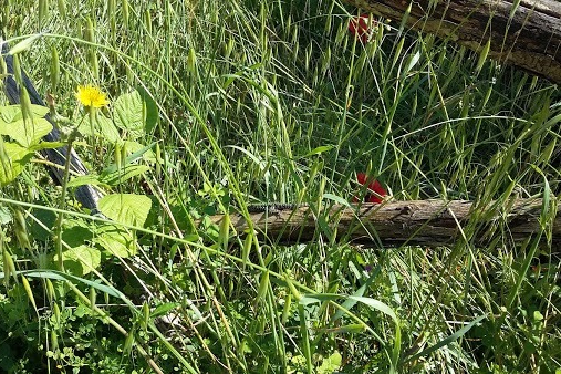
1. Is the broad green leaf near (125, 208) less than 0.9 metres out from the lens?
no
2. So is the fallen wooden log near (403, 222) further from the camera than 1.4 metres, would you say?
yes
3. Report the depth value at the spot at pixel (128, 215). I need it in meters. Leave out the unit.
1.96
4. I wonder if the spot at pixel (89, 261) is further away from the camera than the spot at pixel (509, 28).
no
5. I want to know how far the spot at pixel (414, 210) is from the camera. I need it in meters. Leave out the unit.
2.18
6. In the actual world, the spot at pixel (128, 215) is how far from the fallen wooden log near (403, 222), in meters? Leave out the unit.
0.52
